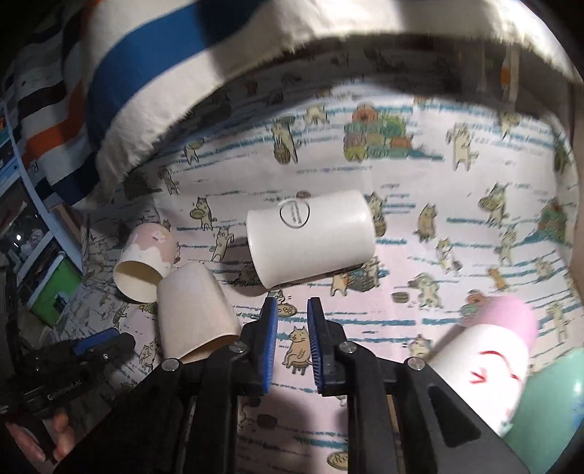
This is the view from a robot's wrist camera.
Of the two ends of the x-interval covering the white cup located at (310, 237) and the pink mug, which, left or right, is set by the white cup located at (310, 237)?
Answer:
Right
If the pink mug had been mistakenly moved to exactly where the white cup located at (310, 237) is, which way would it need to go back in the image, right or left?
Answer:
Left
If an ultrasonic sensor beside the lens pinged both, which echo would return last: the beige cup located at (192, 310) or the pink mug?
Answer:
The pink mug
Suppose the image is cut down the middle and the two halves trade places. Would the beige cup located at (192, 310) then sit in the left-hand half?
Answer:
No
